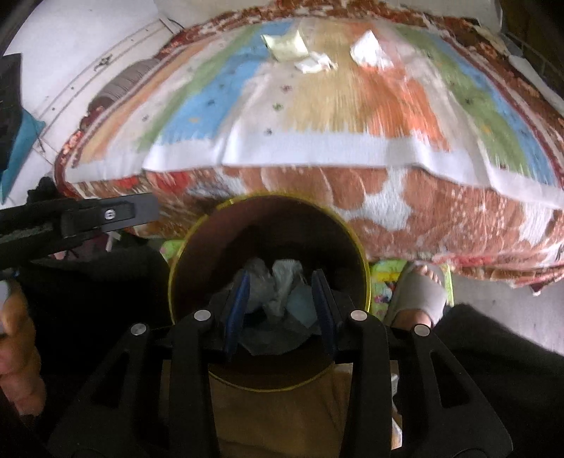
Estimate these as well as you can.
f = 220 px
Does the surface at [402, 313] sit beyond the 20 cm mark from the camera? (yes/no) yes
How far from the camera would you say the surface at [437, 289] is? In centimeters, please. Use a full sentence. In camera coordinates, the surface at [437, 289] has a depth of 33.6 cm.
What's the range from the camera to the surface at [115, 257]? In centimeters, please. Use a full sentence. The z-distance from the camera to the surface at [115, 257] is 26.6 cm.
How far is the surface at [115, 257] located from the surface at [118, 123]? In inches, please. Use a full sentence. The actual distance between the surface at [115, 257] and the surface at [118, 123] is close to 16.2 in.
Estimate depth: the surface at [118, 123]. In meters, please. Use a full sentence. Looking through the camera, the surface at [118, 123] is about 0.428 m away.
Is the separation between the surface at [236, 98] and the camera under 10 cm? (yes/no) no
